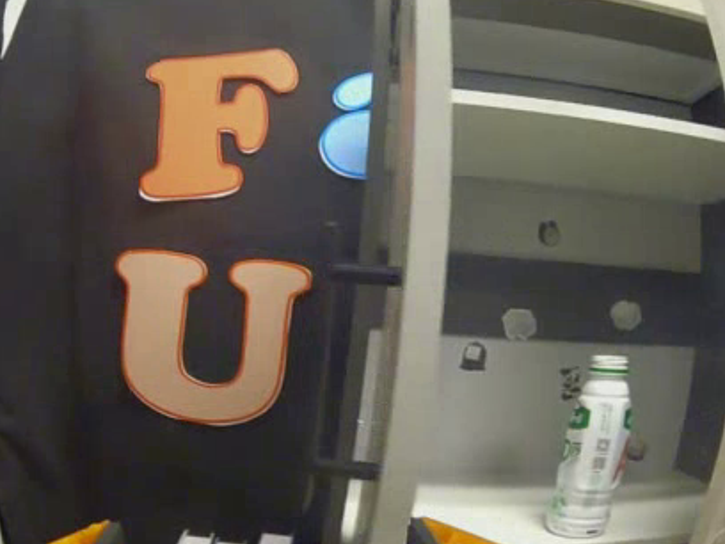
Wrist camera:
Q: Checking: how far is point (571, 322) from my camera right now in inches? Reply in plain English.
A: 30.7 inches.
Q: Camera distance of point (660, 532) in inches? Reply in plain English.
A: 19.2 inches or so.
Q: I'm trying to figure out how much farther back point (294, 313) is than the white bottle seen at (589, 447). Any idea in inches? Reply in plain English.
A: About 15.5 inches.
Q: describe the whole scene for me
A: On the left is a dark surface with an orange F, a paler U below it and part of a blue shape, plus a dark bar handle. On the right is an open shelving unit with a white and green bottle standing on a lower shelf and several small roundish marks or patches on the back panel. Orange-yellow tips, likely the gripper's, show at the bottom edge.
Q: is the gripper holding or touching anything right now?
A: No, it doesn't appear to be holding or touching anything.
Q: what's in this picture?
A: A white and green bottle stands on a light-colored shelf, next to a dark surface with large cutout letters on it.
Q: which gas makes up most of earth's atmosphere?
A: Nitrogen makes up most of it, about 78 percent.
